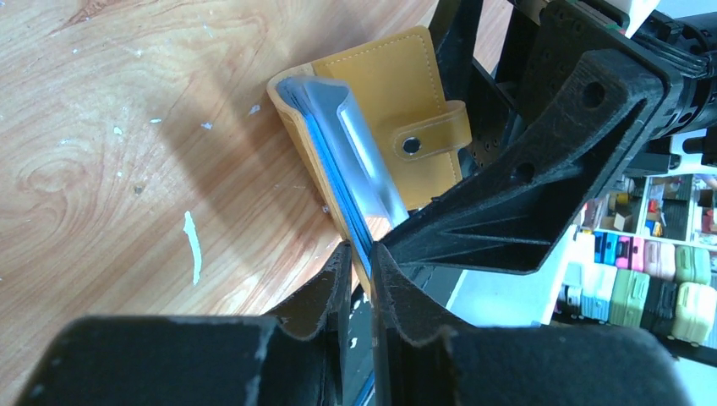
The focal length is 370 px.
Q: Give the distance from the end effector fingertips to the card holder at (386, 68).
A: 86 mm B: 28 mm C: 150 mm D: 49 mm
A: A
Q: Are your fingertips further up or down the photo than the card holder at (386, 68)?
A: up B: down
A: B
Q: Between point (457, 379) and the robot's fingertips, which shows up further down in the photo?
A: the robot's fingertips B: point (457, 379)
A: B
